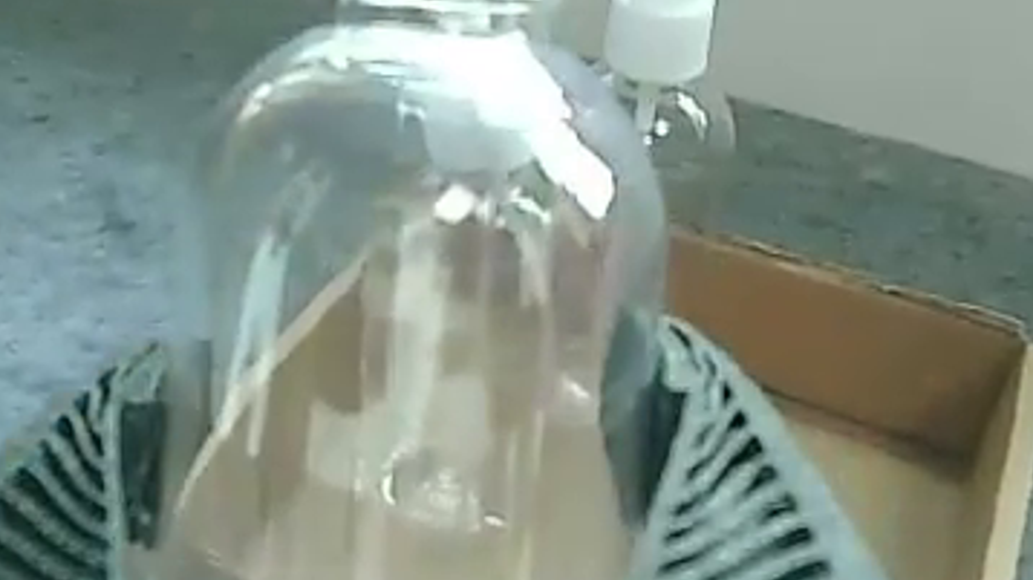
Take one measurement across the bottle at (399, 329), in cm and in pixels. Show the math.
Physical span ≈ 4.5 cm
Endpoints: (209, 303), (655, 365)
Apparent span = √((655 − 209)² + (365 − 303)²) = 450 px
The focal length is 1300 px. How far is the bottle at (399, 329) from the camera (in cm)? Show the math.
Depth = focal length × physical span ÷ apparent span = 1300 × 4.5 ÷ 450 = 13.0 cm
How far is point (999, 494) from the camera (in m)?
0.265
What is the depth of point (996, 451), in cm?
29.1
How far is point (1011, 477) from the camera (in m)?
0.270
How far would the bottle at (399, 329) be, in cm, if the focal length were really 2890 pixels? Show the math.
Depth = focal length × physical span ÷ apparent span = 2890 × 4.5 ÷ 450 = 28.9 cm
